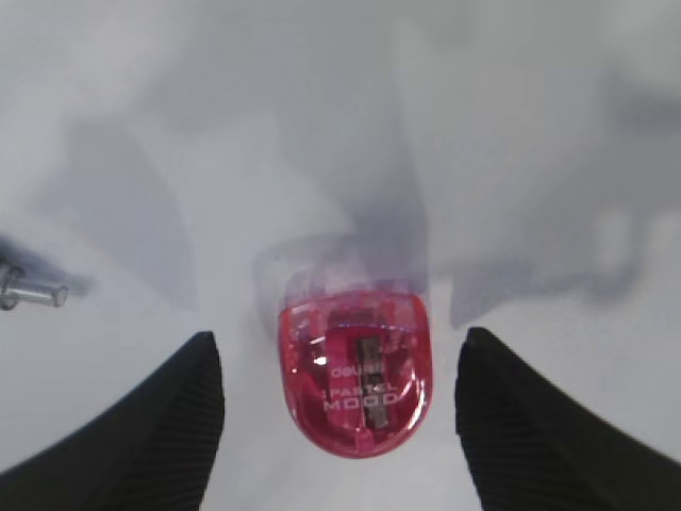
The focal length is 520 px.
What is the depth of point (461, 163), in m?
0.125
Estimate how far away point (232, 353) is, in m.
0.140
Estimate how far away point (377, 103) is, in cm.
12.0
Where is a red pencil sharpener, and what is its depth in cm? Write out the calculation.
Location: (353, 346)
Edges: (349, 292), (365, 457)
Apparent span = √((365 - 349)² + (457 - 292)²) = 166 px
Actual span ≈ 4.0 cm
Depth = focal length × actual span / apparent span = 520 × 4.0 / 166 = 12.5 cm
